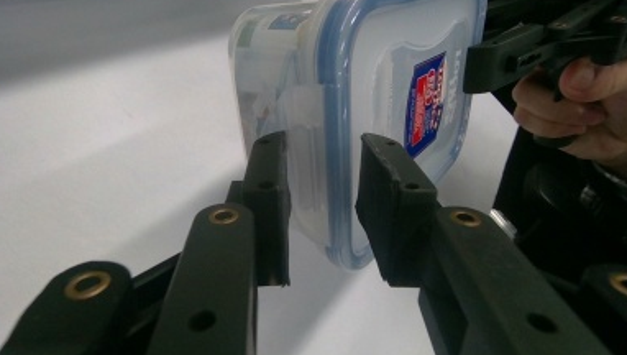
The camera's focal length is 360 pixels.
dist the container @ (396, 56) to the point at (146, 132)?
roughly 12.4cm
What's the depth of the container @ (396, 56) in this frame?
roughly 12.4cm
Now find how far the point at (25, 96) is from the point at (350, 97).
roughly 14.4cm
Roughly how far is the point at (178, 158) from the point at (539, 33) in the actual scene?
roughly 18.2cm
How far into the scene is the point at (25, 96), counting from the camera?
roughly 14.7cm
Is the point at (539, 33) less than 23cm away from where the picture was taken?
yes
